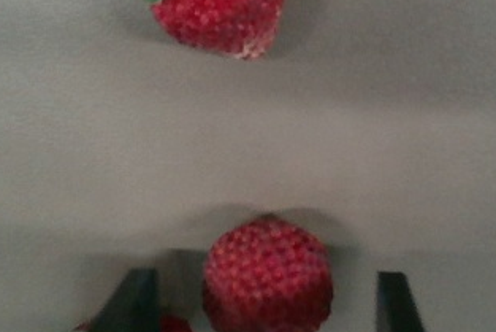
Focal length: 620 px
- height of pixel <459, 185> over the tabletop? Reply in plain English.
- Measured up from the tabletop, pixel <459, 185> is at 0.0 cm.
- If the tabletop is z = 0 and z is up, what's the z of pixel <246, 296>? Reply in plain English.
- Relative to the tabletop, the height of pixel <246, 296> is 2.0 cm.
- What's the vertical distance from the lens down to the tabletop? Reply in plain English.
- The lens's height over the tabletop is 14.6 cm.
